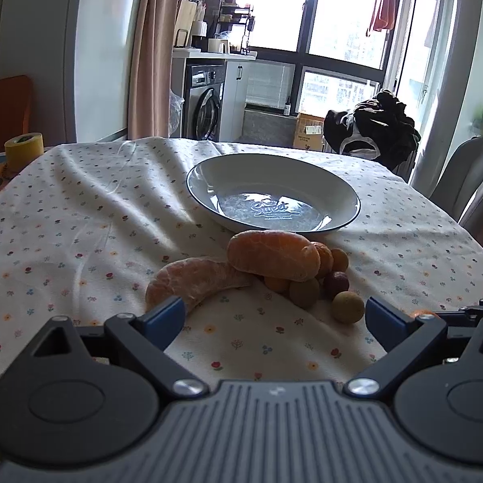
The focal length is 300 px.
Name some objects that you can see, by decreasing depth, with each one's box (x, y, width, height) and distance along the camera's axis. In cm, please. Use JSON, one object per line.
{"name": "cardboard box", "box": [293, 113, 32, 39], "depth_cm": 248.7}
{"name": "washing machine", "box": [182, 64, 44, 78], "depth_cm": 172.4}
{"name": "black clothes pile", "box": [324, 89, 97, 82], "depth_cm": 120.7}
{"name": "white plate", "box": [186, 153, 175, 82], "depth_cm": 38.9}
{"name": "green round fruit", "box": [330, 248, 19, 24], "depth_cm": 28.3}
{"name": "dark red round fruit", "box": [323, 272, 27, 28], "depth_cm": 25.0}
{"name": "green round fruit", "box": [289, 279, 31, 30], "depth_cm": 23.8}
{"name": "orange sausage-shaped food", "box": [227, 230, 93, 52], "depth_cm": 23.3}
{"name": "green round fruit", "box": [331, 291, 34, 33], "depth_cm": 22.9}
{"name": "pale pink sausage", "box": [145, 258, 107, 56], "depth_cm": 22.8}

